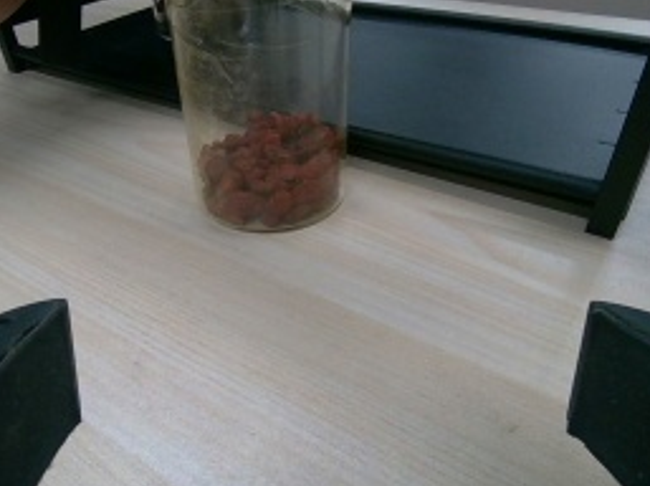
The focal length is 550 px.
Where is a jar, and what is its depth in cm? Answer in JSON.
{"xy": [256, 29], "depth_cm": 18.0}
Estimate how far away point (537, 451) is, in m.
0.142
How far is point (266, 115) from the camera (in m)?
0.198
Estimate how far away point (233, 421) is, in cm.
15.4
